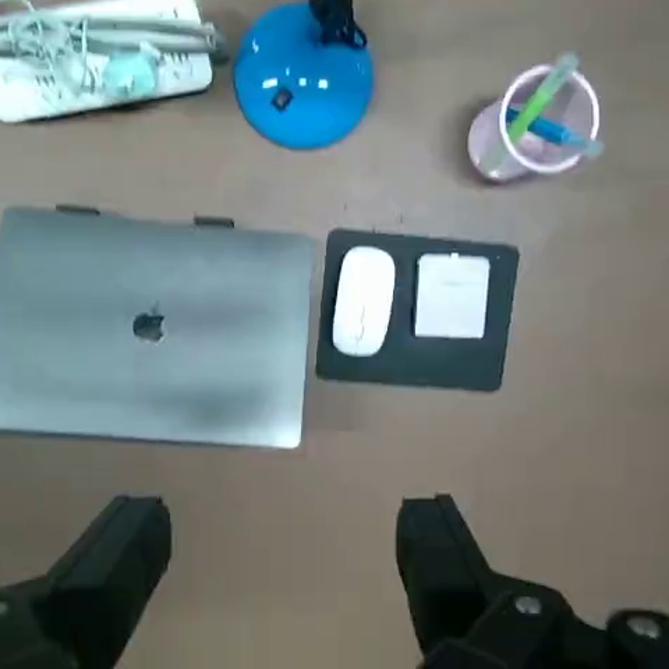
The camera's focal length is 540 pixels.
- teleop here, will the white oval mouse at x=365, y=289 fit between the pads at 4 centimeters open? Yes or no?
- No.
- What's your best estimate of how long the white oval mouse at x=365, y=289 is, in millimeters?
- That's around 115 millimeters.
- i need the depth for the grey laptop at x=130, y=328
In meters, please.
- It's 0.514 meters away.
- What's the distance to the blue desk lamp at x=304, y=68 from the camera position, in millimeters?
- Around 523 millimeters.
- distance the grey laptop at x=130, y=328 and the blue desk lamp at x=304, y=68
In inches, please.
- Somewhere around 11.9 inches.
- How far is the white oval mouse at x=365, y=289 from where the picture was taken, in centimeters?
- 55.3 centimeters, roughly.
